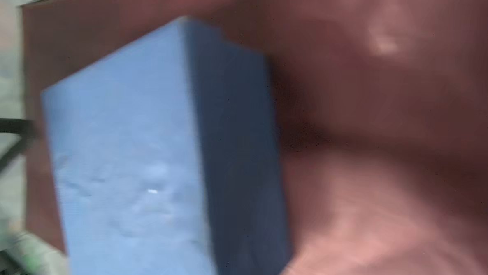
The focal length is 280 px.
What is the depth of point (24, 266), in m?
0.424
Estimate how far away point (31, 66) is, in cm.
34.8
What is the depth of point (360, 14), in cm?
14.1
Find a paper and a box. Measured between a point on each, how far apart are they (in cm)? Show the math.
Paper: at (428, 126), depth ≈ 13.0 cm
Box: at (136, 190), depth ≈ 13.7 cm
Offset in the image plane ≈ 14.3 cm
Depth offset = 13.7 - 13.0 = 0.7 cm
Total distance = √(offset in the image plane² + depth offset²) = √(14.3² + 0.7²) = 14.3 cm
